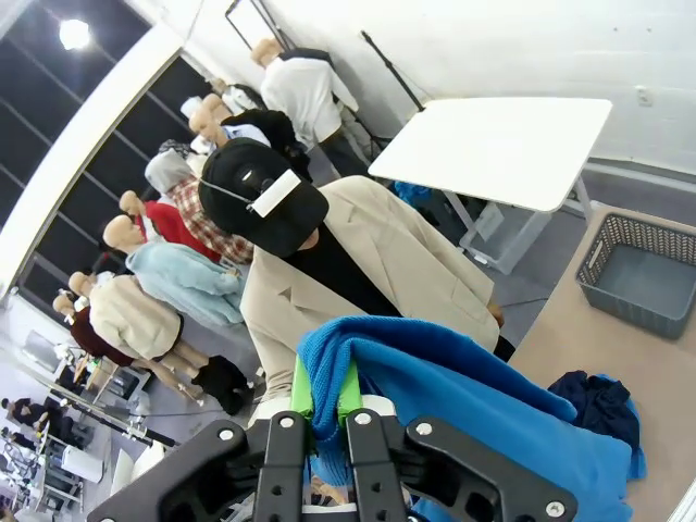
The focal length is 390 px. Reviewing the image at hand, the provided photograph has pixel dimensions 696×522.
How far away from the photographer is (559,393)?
2.395 ft

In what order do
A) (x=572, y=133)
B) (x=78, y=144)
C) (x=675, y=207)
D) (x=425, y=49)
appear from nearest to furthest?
(x=572, y=133)
(x=675, y=207)
(x=425, y=49)
(x=78, y=144)

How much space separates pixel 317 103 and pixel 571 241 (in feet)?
6.868

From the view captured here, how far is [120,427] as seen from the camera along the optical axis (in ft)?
5.009

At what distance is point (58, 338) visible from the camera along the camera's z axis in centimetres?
544.2

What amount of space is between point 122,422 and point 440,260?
1543 mm

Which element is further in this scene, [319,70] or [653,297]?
[319,70]

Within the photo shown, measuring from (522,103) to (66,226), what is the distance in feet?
19.767

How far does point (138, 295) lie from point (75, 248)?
3.684 meters

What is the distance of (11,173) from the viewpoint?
13.369 feet

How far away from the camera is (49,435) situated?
4.521 metres

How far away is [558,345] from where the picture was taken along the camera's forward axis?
2.861 feet

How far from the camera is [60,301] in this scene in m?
2.840

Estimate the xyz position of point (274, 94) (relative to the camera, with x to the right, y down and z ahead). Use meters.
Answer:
(-0.512, -1.331, 2.790)

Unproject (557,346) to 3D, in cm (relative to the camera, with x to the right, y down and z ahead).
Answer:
(53.7, 19.4, 87.0)

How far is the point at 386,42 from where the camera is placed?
2.374m

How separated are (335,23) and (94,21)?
382.0 cm

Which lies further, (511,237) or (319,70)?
(319,70)

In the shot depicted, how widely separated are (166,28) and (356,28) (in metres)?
3.515

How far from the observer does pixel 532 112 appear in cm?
139.6

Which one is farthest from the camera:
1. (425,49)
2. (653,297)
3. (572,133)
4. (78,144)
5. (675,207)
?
(78,144)

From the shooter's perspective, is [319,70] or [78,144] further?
[78,144]

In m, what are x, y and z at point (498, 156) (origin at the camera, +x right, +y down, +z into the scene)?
(0.604, -0.432, 1.397)
